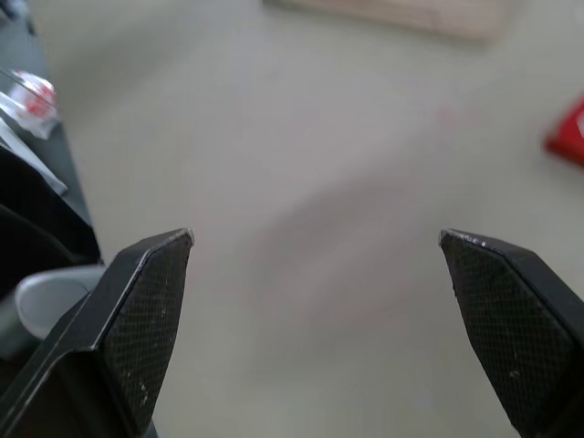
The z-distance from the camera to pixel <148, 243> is 0.081 m.
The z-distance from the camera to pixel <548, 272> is 0.068 m.
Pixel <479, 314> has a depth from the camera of 0.082 m.
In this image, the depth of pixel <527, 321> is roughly 0.065 m.
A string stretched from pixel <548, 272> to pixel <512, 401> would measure 0.026 m.
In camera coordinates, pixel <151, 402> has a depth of 0.070 m.
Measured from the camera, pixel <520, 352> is 0.067 m away.
